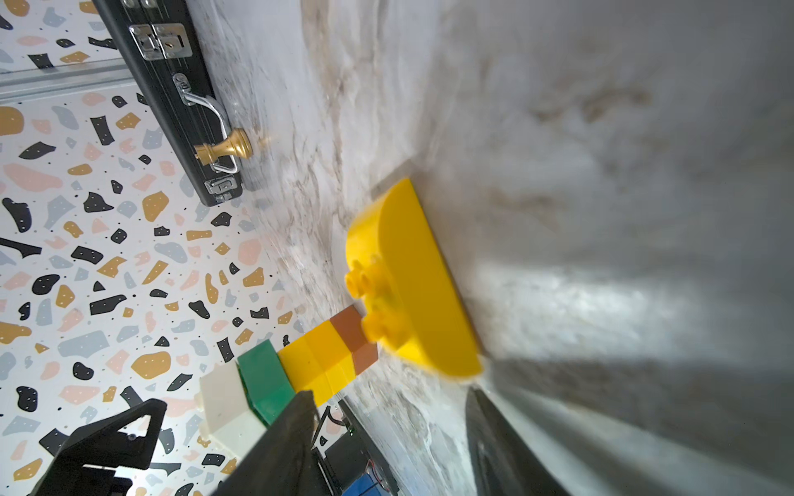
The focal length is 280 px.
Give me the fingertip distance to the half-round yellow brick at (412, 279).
~43 mm
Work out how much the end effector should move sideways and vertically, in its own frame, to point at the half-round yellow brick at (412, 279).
right: 6 mm; up: 42 mm
